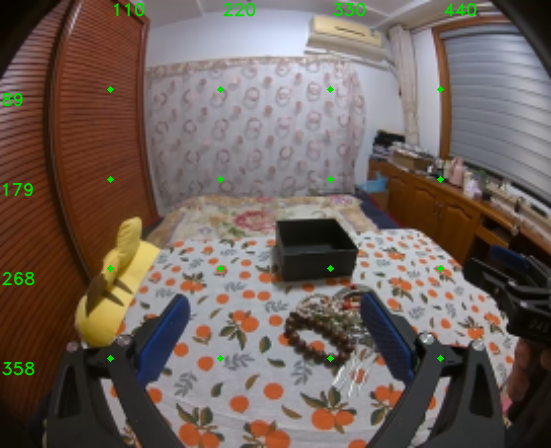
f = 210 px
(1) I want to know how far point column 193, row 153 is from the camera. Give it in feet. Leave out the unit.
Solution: 6
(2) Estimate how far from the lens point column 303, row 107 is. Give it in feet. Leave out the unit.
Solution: 6
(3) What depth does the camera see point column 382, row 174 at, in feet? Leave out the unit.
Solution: 6
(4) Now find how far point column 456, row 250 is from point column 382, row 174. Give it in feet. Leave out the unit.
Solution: 4
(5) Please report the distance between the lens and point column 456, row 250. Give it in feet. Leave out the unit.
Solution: 4
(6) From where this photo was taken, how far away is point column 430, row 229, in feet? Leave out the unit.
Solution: 4
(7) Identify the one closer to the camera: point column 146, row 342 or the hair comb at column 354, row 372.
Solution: point column 146, row 342
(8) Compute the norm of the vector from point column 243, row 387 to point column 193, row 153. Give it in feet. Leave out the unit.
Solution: 7
